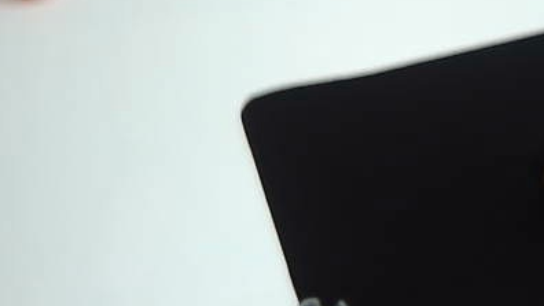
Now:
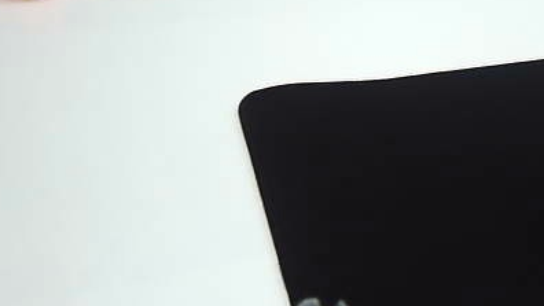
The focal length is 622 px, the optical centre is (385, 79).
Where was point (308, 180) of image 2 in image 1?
[307, 187]
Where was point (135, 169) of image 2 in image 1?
[156, 185]
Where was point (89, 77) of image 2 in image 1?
[102, 88]
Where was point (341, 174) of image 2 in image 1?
[336, 180]
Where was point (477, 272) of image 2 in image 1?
[453, 269]
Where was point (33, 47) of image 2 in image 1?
[45, 57]
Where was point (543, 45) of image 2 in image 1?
[520, 19]
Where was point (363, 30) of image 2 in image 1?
[350, 14]
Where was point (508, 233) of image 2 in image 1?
[481, 230]
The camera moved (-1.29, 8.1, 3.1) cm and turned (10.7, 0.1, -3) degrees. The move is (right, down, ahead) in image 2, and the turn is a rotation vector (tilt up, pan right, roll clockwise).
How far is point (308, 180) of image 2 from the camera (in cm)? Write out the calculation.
Match in image 1: (307, 187)
Lens distortion: small
Without the rotation = (307, 187) rotated by (-10.7, -0.1, 3) degrees = (293, 308)
Parallax in y = 308 - 180 = 128 px
Pixels from centre = 308 - 79 = 229 px
Depth = (focal length * move down - pixels from centre * move ahead) / parallax = (622 * 8.1 - 229 * 3.1) / 128 = (5038.2 - 709.9) / 128 = 4328.3 / 128 = 33.8 cm
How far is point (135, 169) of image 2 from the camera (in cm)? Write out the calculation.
Match in image 1: (156, 185)
Lens distortion: small
Without the rotation = (156, 185) rotated by (-10.7, -0.1, 3) degrees = (135, 297)
Parallax in y = 297 - 169 = 128 px
Pixels from centre = 297 - 79 = 218 px
Depth = (focal length * move down - pixels from centre * move ahead) / parallax = (622 * 8.1 - 218 * 3.1) / 128 = (5038.2 - 675.8) / 128 = 4362.4 / 128 = 34.1 cm
